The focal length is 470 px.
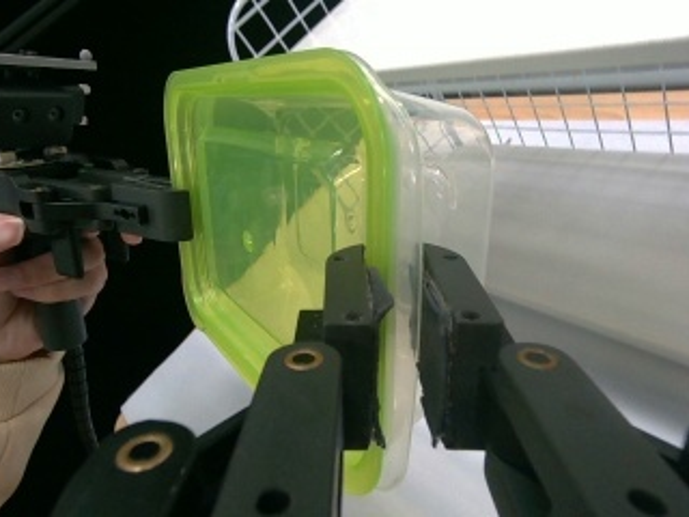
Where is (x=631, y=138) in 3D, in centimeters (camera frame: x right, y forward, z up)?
(22.9, 36.7, 9.5)

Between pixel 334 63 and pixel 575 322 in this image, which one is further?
pixel 575 322

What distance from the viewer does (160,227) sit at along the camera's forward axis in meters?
0.220

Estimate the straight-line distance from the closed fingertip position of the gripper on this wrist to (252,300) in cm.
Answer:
12.9

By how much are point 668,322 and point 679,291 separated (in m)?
0.022

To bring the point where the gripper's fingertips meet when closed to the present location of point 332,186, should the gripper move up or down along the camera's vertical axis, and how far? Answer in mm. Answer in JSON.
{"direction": "up", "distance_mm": 33}

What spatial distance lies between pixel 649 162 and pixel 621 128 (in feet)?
0.141

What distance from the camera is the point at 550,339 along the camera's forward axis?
0.315 metres

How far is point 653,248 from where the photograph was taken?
0.304m

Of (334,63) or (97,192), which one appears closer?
(334,63)

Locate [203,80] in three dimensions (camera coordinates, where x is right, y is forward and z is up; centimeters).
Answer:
(-5.9, 19.5, 7.4)

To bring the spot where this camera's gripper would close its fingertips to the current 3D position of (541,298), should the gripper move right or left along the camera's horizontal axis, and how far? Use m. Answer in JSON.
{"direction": "right", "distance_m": 0.129}

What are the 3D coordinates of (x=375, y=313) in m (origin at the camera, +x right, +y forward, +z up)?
(0.005, 0.082, -0.010)

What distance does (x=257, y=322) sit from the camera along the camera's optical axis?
23.0 centimetres

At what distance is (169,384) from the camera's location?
521 millimetres

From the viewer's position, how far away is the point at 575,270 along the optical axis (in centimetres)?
32.7

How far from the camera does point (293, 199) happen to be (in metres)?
0.191

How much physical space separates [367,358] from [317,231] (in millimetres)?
115

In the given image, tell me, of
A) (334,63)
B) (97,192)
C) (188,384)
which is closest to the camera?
(334,63)

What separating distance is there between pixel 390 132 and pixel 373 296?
3.5cm

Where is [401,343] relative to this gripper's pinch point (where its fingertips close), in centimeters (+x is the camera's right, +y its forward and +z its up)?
(0.2, -0.9, -1.2)

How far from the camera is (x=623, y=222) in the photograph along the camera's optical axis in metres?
0.328

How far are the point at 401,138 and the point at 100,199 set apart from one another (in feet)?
0.582

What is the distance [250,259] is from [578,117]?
0.311 m

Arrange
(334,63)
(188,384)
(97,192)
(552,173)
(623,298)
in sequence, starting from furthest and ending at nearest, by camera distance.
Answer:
(188,384)
(552,173)
(623,298)
(97,192)
(334,63)

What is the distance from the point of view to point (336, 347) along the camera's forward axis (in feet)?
0.246

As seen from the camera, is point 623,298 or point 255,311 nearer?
point 255,311
